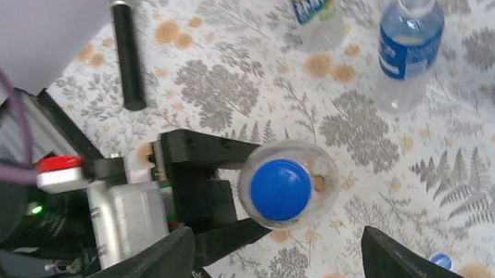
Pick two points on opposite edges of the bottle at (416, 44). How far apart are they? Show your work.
Physical span: about 5.9 cm
Edges: (379, 41), (438, 47)
Span in pixels = sqrt((438 - 379)^2 + (47 - 41)^2) = 59 px
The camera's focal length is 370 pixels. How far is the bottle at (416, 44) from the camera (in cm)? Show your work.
Depth = focal length * physical span / span in pixels = 370 * 5.9 / 59 = 37.0 cm
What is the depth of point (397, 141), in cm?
49.8
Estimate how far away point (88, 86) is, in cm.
64.4
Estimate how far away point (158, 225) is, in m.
0.189
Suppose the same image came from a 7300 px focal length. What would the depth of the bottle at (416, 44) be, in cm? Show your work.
Depth = focal length * physical span / span in pixels = 7300 * 5.9 / 59 = 730.0 cm
